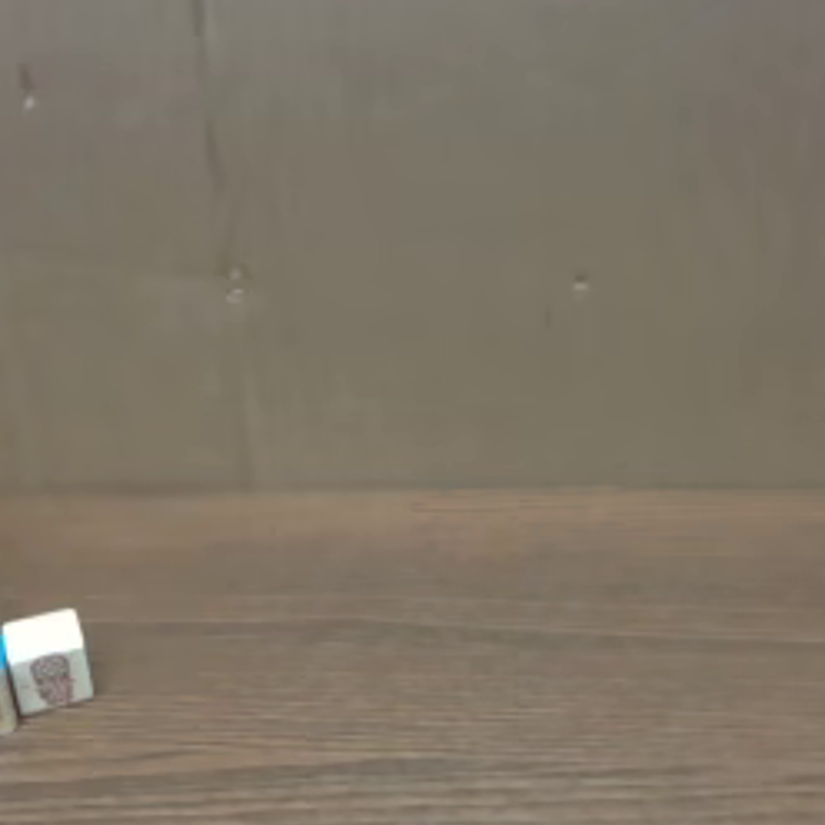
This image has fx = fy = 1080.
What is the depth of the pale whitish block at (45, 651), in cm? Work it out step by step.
True size ≈ 3.7 cm
Edges: (39, 618), (56, 706)
Apparent size = √((56 - 39)² + (706 - 618)²) = 90 px
Depth = focal length × true size / apparent size = 1080 × 3.7 / 90 = 44.4 cm
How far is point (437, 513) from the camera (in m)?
0.606
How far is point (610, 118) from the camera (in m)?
0.543
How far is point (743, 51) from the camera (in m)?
0.522
